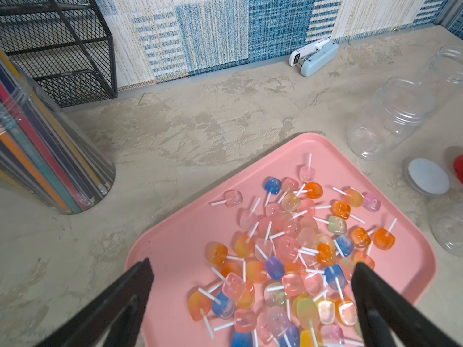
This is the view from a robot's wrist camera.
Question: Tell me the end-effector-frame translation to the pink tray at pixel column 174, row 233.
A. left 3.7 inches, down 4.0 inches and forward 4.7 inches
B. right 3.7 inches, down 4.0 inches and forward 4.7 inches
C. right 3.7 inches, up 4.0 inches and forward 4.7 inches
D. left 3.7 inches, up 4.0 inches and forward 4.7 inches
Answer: A

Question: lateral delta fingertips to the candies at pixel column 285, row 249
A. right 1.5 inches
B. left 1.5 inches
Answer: A

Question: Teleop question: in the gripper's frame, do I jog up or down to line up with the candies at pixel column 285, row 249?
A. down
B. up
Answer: A

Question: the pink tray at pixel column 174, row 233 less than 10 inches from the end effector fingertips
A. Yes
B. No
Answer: A

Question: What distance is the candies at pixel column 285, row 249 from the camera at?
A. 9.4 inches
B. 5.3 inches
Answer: A

